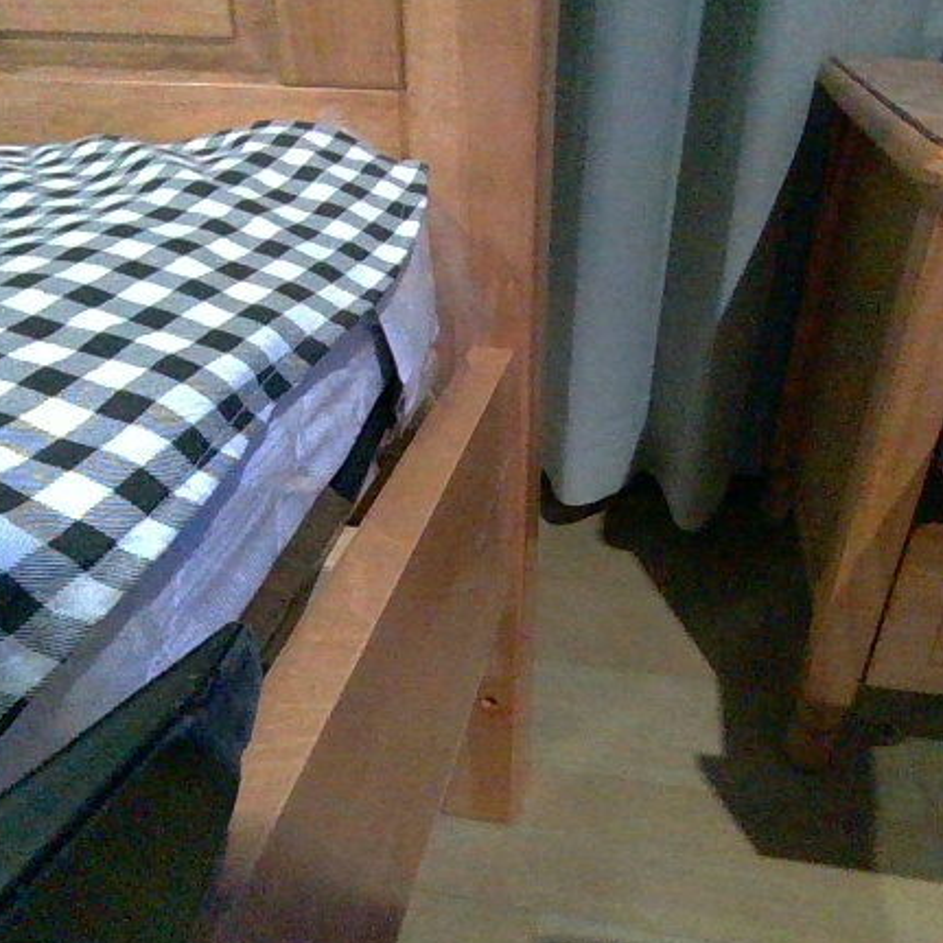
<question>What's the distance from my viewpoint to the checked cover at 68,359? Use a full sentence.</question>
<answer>From where the picture was taken, the checked cover at 68,359 is about 22.1 cm away.</answer>
